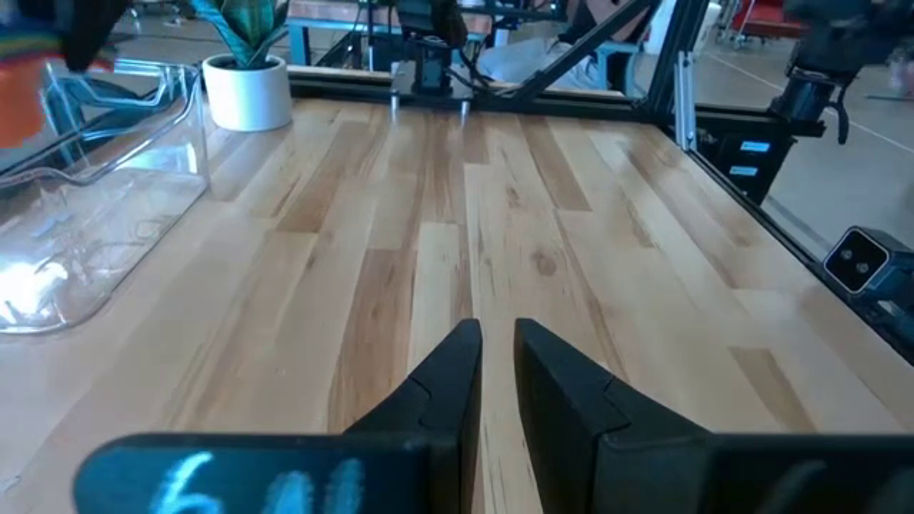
- Let me know the depth of the orange cup at (26, 102).
A: 52 centimetres
B: 30 centimetres
- B
- The orange cup at (26, 102) is to the right of the end effector, true?
A: No
B: Yes
- A
